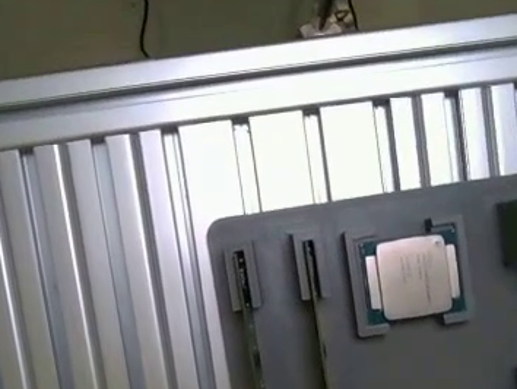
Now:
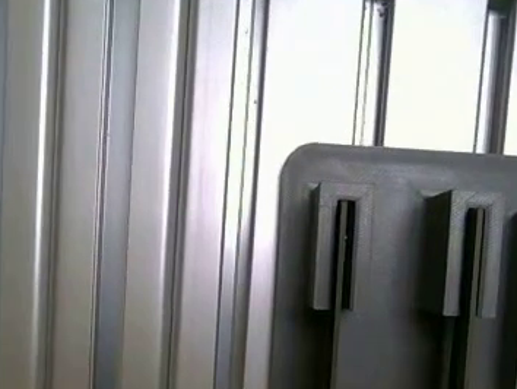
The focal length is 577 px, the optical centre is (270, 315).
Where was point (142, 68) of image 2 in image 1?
[118, 194]
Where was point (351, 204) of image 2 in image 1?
[240, 253]
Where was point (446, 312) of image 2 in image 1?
[304, 298]
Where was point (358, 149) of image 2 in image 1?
[246, 215]
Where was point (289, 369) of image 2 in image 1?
[234, 344]
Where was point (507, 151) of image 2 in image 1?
[332, 196]
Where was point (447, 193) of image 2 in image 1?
[293, 234]
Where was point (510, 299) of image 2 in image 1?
[348, 280]
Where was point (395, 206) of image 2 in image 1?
[273, 242]
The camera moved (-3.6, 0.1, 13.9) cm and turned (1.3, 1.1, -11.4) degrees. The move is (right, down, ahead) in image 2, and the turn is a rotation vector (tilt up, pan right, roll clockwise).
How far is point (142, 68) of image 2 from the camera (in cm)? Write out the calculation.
In image 1: (118, 194)
Lens distortion: small
With the camera's turn undone = (118, 194) rotated by (-1.3, -1.1, 11.4) degrees = (133, 178)
Shift in y = 178 - 68 = 110 px
Pixels from centre = 178 - 315 = -137 px
Depth = (focal length * move down - pixels from centre * move ahead) / shift = (577 * 0.1 - (-137) * 13.9) / 110 = (57.7 - (-1904.3)) / 110 = 1962 / 110 = 17.8 cm
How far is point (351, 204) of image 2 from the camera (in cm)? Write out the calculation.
In image 1: (240, 253)
Lens distortion: small
With the camera's turn undone = (240, 253) rotated by (-1.3, -1.1, 11.4) degrees = (241, 260)
Shift in x = 241 - 351 = -110 px
Pixels from centre = 241 - 270 = -29 px
Depth = (focal length * move right - pixels from centre * move ahead) / shift = (577 * (-3.6) - (-29) * 13.9) / (-110) = (-2077.2 - (-403.1)) / (-110) = -1674.1 / (-110) = 15.2 cm
